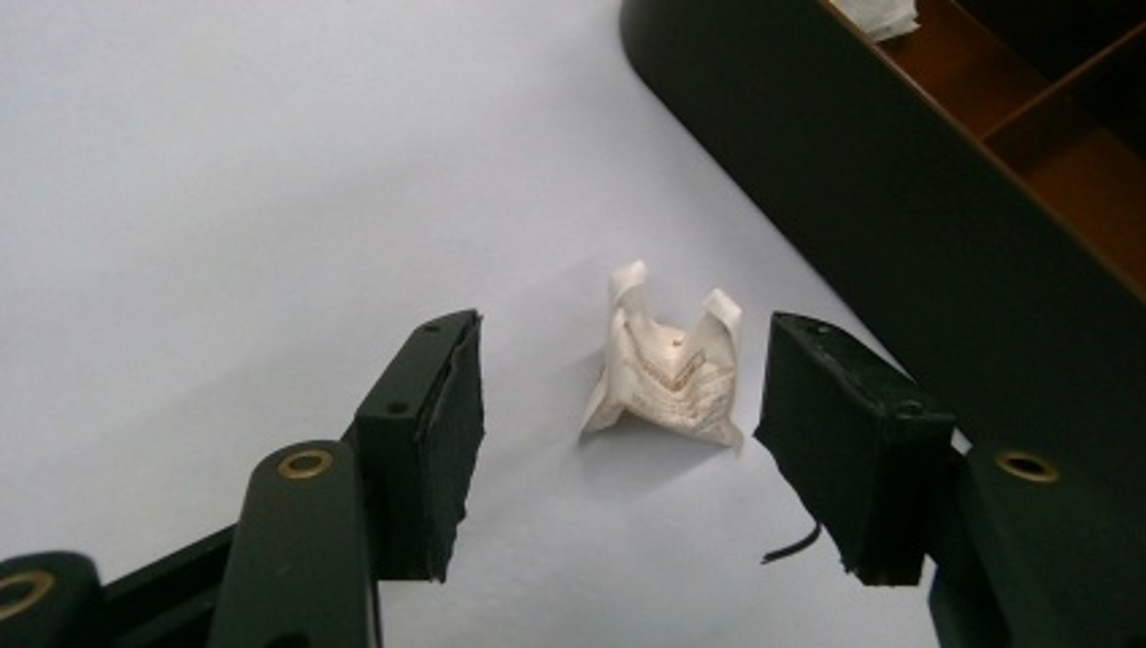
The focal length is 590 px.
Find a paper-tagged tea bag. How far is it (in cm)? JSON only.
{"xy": [666, 382], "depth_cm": 12.9}
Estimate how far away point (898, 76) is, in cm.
11.9
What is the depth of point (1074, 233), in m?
0.108
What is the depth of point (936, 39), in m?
0.208
